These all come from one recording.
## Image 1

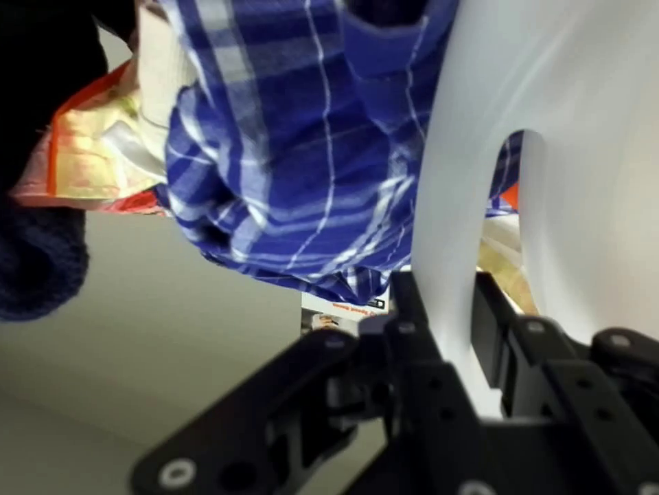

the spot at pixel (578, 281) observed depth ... 18 cm
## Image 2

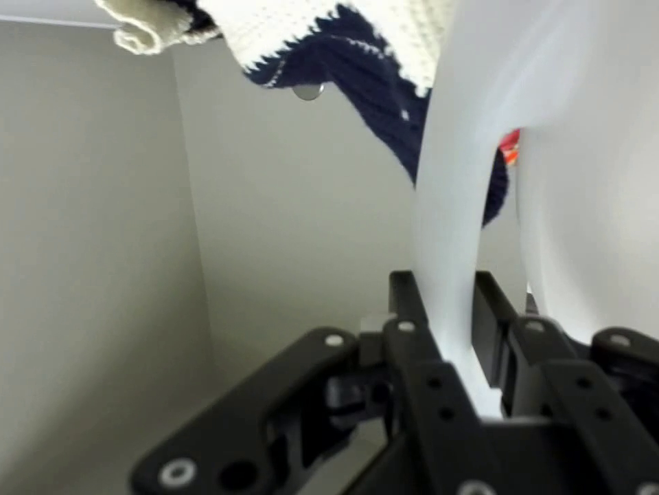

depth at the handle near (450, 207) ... 15 cm
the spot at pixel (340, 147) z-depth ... 112 cm
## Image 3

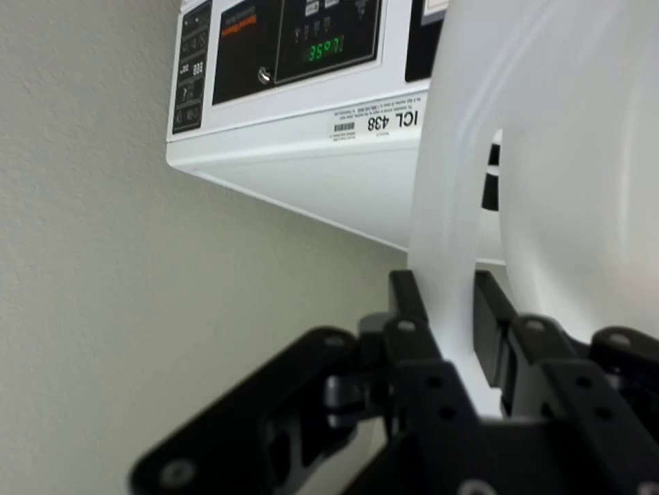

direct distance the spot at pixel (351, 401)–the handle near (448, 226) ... 6 cm
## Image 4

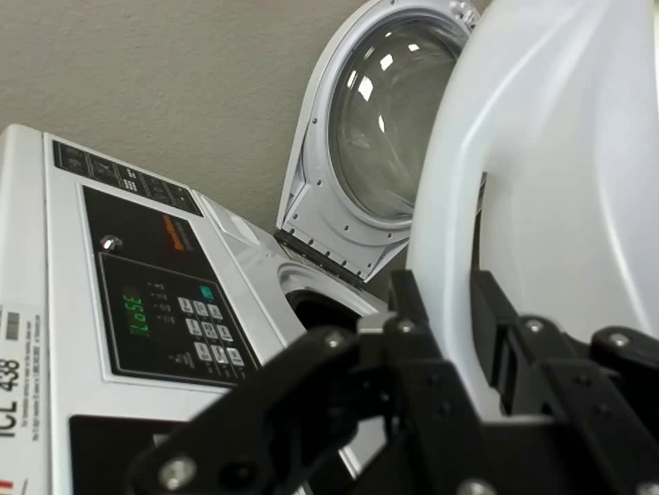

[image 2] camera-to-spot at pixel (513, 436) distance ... 9 cm
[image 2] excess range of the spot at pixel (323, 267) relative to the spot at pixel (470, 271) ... 108 cm
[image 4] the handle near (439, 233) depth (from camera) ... 16 cm
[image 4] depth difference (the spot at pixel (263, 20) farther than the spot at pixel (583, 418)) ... 71 cm
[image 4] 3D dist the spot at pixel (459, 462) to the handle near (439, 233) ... 10 cm
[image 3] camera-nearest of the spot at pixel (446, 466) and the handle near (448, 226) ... The spot at pixel (446, 466)
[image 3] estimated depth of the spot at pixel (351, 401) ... 12 cm
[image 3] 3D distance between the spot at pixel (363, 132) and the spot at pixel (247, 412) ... 40 cm
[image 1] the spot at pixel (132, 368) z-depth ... 123 cm
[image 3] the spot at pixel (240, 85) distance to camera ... 64 cm
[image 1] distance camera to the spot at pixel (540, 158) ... 17 cm
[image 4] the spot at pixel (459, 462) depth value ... 7 cm
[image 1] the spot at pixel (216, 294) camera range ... 107 cm
